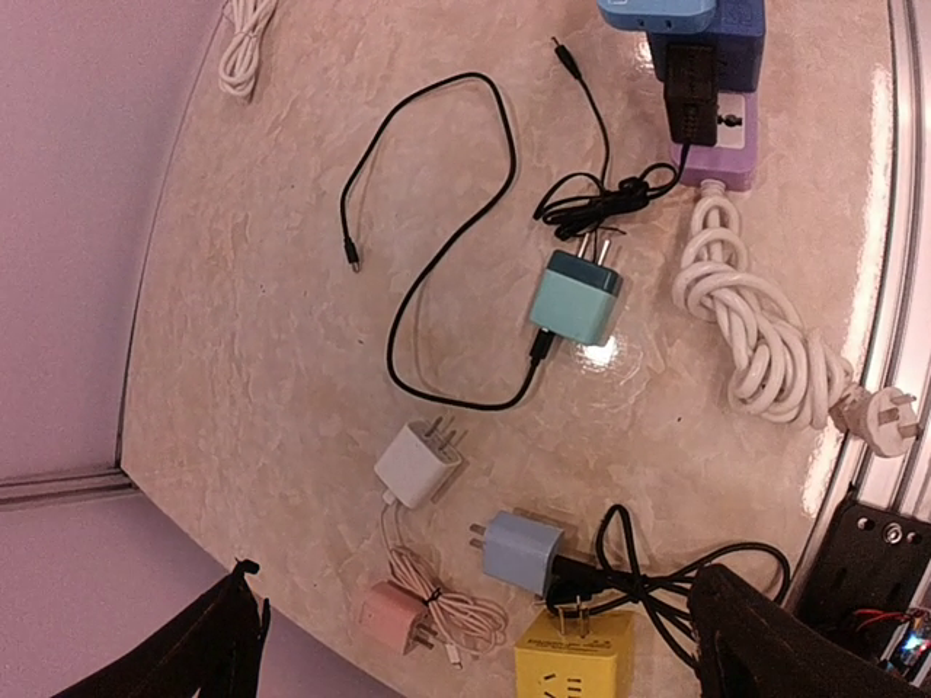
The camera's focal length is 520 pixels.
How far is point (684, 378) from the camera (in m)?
0.274
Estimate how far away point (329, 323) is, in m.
0.394
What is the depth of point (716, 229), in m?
0.250
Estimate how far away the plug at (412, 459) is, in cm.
33.9
